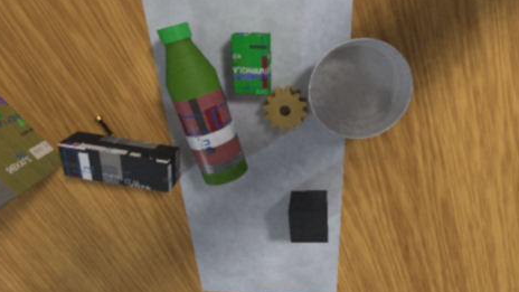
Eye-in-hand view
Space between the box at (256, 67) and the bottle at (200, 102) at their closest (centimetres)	1.1 centimetres
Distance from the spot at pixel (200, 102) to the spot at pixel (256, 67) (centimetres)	6.4 centimetres
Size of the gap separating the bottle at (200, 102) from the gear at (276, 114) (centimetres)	3.4 centimetres
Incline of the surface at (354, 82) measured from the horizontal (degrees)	0 deg
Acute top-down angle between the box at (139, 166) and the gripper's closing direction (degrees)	8 deg
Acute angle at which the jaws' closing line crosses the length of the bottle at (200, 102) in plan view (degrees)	77 deg
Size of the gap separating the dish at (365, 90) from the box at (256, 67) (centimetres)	4.3 centimetres
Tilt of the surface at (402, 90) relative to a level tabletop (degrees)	73 deg
